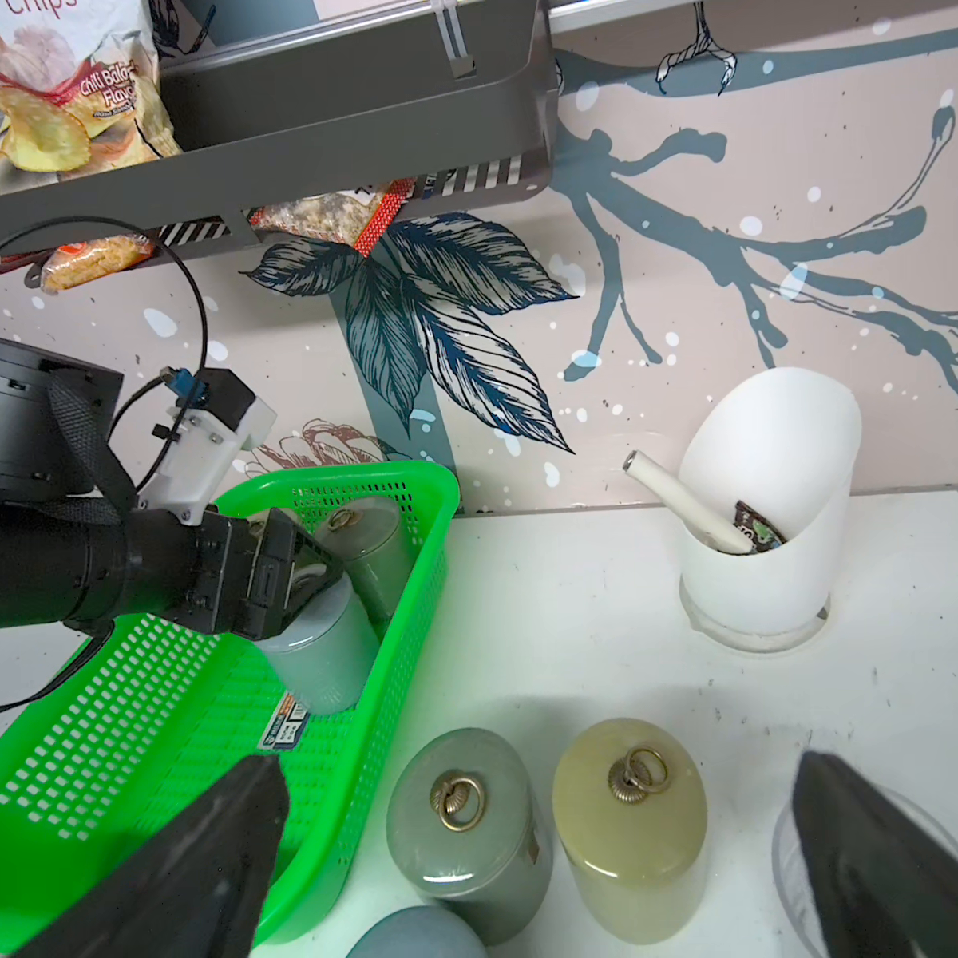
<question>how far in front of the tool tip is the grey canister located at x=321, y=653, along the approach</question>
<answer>24.3cm.</answer>
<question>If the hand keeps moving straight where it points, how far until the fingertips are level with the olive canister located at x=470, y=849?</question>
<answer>9.9cm.</answer>
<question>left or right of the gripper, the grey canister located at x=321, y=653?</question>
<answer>Left.</answer>
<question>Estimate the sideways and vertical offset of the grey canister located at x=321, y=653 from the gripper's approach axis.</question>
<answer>Left by 16.4cm, down by 20.6cm.</answer>
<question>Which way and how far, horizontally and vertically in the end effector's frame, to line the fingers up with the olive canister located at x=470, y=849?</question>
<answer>Left by 3.3cm, down by 18.8cm.</answer>
